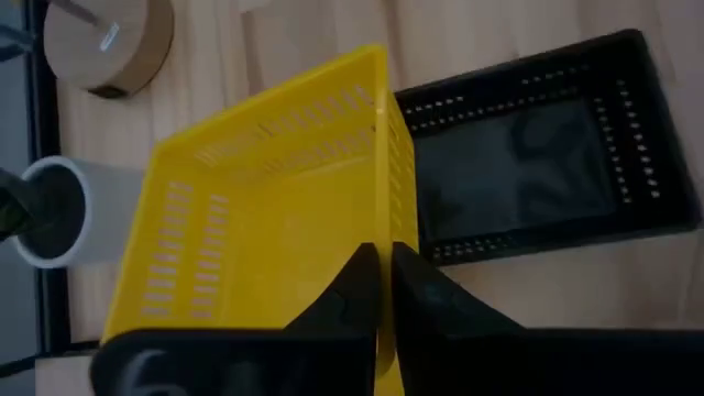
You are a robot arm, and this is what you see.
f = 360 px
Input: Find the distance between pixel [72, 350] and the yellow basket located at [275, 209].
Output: ~34.4 cm
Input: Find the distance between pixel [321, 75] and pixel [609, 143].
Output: ~22.2 cm
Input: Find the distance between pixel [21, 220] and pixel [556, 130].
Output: ~42.0 cm
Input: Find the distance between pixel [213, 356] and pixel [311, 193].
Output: ~16.1 cm
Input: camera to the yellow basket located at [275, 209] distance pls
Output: Maybe 20.3 cm.
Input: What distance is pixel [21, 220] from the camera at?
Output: I'd estimate 28.0 cm.
